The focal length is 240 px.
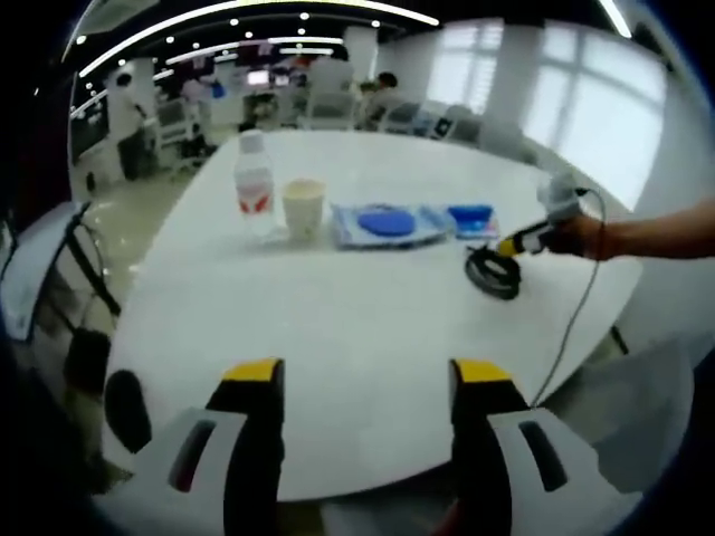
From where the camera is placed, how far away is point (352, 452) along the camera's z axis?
16.7cm

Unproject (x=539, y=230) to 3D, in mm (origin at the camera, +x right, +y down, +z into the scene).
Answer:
(288, -55, 311)

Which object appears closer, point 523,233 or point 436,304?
point 436,304

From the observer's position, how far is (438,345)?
10.50 inches

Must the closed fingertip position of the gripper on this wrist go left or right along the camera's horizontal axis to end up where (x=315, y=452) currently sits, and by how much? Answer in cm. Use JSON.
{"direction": "left", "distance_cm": 4.2}

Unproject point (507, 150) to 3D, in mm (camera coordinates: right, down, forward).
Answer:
(1057, -841, 1369)

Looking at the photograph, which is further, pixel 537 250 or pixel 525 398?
pixel 537 250

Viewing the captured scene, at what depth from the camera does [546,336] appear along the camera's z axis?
11.29 inches

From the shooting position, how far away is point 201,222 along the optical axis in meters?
0.375

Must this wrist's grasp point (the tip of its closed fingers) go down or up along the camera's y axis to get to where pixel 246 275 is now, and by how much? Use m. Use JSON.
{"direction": "up", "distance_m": 0.035}

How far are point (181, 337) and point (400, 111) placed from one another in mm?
2780

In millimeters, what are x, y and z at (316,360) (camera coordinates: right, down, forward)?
(-51, 103, 235)

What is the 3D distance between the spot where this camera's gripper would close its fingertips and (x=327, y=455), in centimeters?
13.3

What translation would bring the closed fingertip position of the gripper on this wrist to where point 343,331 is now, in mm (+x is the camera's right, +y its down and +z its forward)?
(-22, 27, 143)

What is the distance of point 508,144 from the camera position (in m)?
1.350

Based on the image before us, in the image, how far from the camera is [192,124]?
1.750 metres

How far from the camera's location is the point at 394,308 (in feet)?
0.990

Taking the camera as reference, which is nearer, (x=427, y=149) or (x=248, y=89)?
(x=427, y=149)

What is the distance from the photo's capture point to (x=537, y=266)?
0.424 m

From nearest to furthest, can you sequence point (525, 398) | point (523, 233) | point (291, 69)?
point (525, 398) < point (523, 233) < point (291, 69)

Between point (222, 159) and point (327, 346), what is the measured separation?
71.3 cm

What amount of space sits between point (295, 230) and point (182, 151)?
2.951 metres

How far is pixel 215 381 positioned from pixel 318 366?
11.8cm

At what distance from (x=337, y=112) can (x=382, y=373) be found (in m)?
2.490

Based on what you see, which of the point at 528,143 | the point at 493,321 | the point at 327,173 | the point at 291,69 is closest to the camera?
the point at 493,321

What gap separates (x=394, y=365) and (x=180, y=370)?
0.811 feet

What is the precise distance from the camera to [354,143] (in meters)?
0.849
